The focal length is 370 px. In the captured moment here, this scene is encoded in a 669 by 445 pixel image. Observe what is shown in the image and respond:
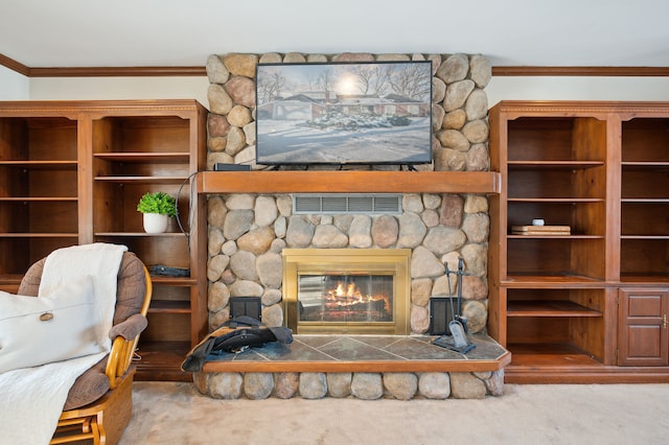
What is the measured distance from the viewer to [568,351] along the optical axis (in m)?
2.98

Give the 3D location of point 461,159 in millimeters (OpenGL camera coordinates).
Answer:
(1000, 498, -2873)

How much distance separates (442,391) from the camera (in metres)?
2.41

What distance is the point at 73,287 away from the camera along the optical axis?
2129mm

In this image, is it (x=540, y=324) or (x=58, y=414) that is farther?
(x=540, y=324)

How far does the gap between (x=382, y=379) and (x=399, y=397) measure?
0.16 m

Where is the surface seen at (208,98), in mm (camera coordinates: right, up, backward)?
(-1012, 995, -2932)

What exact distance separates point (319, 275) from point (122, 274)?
141 cm

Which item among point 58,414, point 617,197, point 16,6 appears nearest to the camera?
point 58,414

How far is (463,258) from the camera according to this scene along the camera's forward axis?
2.92 metres

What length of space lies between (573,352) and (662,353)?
56cm

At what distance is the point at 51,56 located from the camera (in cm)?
297

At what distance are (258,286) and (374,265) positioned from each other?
950mm

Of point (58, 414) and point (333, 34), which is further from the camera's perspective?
point (333, 34)

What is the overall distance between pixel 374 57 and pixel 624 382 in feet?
10.2

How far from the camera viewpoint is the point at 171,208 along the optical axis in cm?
284

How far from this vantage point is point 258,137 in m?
2.81

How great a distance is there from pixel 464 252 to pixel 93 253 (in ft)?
8.65

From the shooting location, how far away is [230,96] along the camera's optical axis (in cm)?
292

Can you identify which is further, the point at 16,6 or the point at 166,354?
the point at 166,354

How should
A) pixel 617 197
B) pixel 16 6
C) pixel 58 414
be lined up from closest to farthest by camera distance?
pixel 58 414, pixel 16 6, pixel 617 197

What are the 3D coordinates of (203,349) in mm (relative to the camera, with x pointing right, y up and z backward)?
(-856, -829, -2383)

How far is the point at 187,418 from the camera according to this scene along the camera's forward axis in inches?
87.3
